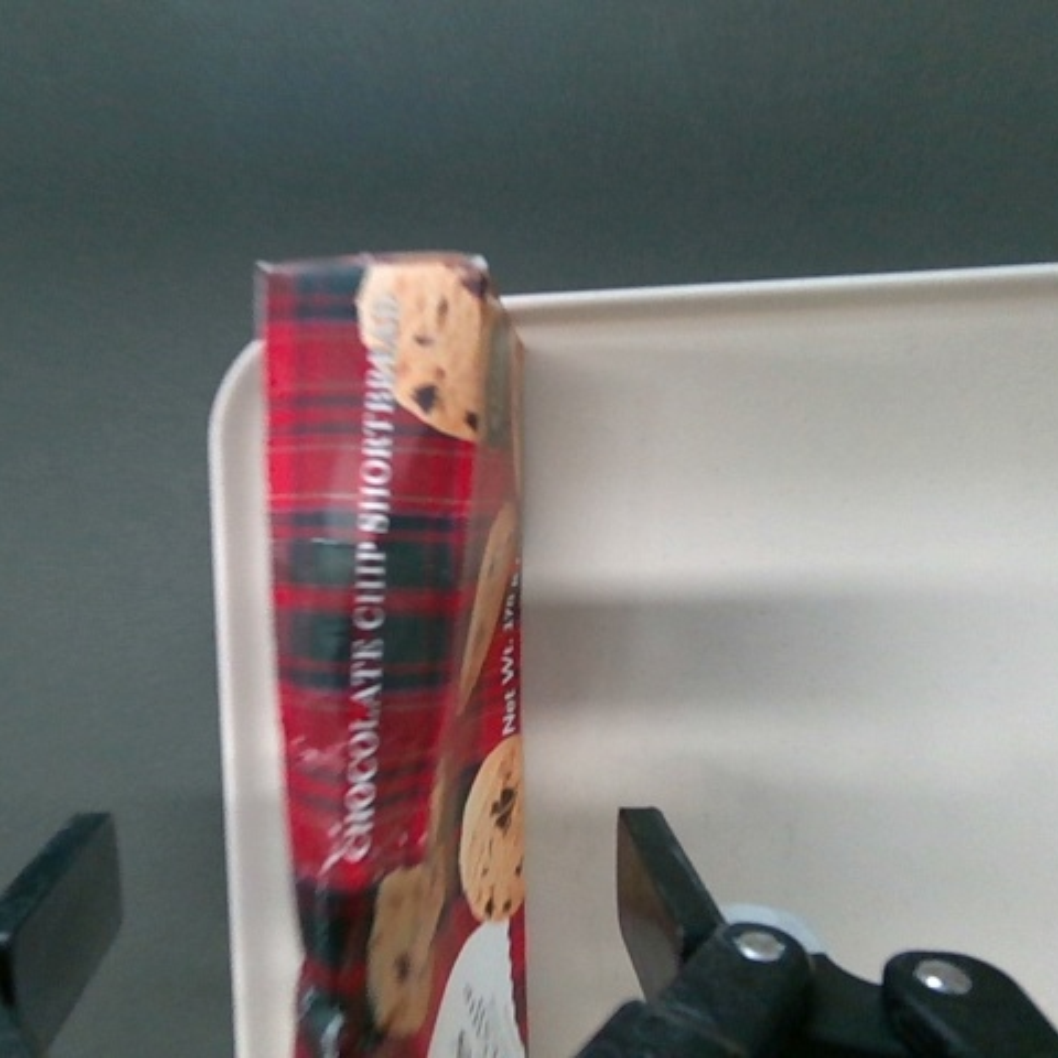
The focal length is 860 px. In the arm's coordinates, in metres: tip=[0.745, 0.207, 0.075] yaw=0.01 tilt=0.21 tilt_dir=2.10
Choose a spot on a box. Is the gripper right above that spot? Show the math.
Box: at (395, 704)
Where the gripper would land: (361, 814)
Offset right in the picture ~ 0.010 m
Offset up in the picture ~ 0.026 m
Picture right, in the arm's axes = (cos(yaw), sin(yaw)) = (cos(0.01), sin(0.01)) = (1.000, 0.010)
Picture up, in the arm's axes = (-sin(yaw), cos(yaw)) = (-0.010, 1.000)
Move = offset right * picture right + offset up * picture up = 0.010 * (1.000, 0.010) + 0.026 * (-0.010, 1.000) = (0.010, 0.026) m
Goal = tip + move = (0.745, 0.207) + (0.010, 0.026) = (0.755, 0.233) m
Distance to move = sqrt(0.010**2 + 0.026**2) = 0.028 m
Lined up (within 0.02 m)? 0.028 >= 0.02, so no
